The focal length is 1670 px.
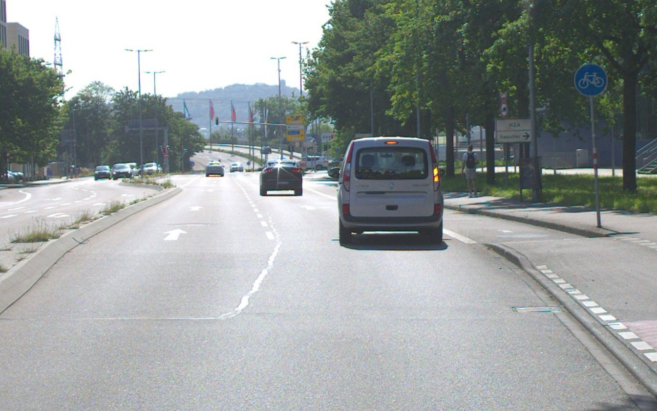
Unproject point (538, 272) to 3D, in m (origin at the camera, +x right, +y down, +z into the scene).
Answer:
(2.66, 0.85, 21.21)

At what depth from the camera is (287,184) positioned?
74718 millimetres

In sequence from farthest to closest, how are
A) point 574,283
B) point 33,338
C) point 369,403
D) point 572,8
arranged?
point 572,8 → point 574,283 → point 33,338 → point 369,403

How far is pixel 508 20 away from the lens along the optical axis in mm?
53245

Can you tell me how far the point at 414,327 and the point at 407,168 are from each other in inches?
507

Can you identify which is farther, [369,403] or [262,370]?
[262,370]

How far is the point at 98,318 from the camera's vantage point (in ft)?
50.6

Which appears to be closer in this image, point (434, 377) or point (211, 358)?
point (434, 377)

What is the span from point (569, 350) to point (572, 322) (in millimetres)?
2200

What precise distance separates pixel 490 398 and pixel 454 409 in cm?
71

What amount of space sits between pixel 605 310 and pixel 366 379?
5.17 metres

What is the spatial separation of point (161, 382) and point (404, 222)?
16.4 metres

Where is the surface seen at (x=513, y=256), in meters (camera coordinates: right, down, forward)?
(2.71, 0.74, 24.57)

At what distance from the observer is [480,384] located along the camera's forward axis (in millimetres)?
11142

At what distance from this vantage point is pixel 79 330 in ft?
47.2

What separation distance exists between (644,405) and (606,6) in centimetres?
3738

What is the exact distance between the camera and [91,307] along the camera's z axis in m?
16.6

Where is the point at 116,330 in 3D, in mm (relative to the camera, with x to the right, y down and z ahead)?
(-1805, 1054, 14297)

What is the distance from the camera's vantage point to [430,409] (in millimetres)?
9829

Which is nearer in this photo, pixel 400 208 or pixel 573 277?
pixel 573 277

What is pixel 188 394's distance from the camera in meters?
10.6

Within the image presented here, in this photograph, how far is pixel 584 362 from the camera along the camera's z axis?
39.8 ft

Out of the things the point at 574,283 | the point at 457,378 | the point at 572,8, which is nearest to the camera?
the point at 457,378
